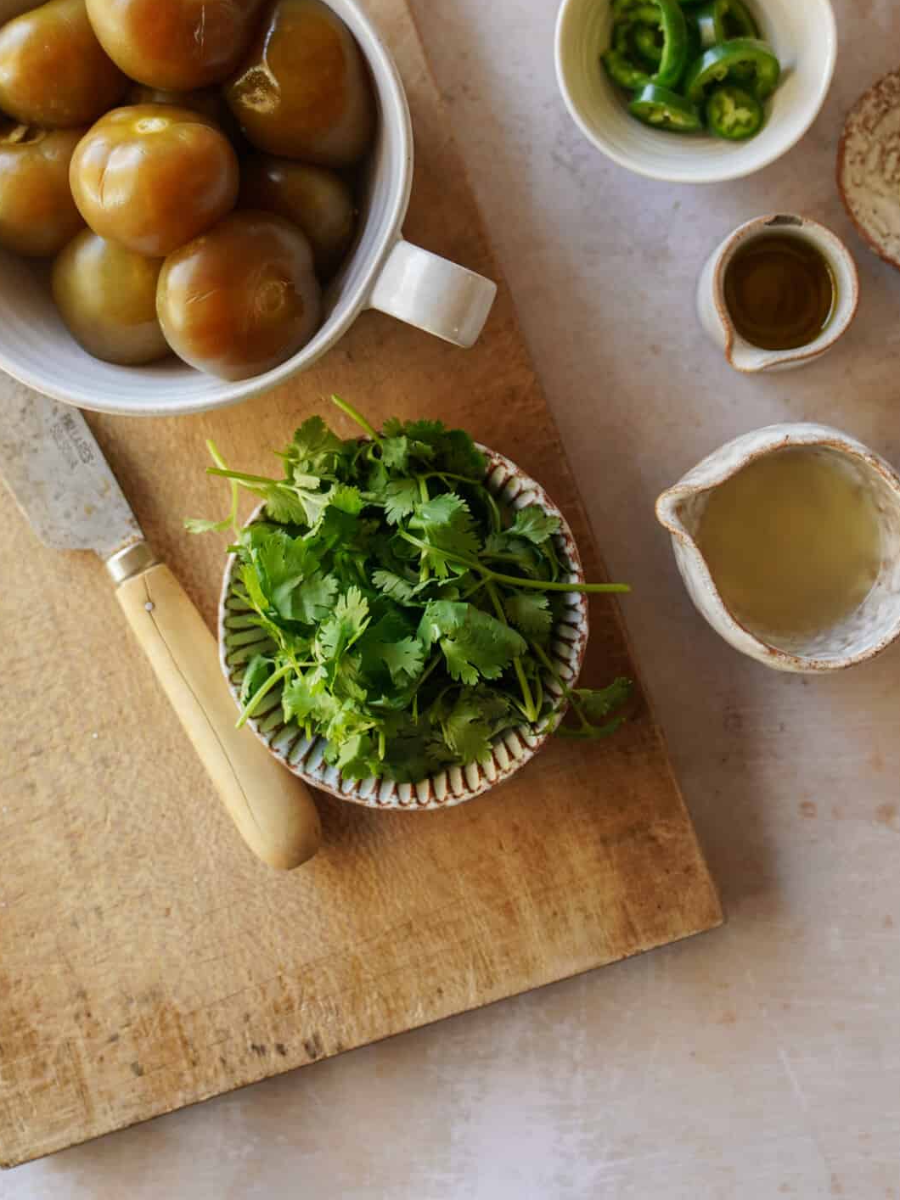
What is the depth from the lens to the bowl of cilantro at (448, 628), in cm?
70.6
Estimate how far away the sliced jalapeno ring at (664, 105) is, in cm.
77.4
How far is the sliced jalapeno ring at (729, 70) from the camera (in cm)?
77.2
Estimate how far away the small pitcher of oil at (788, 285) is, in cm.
78.0
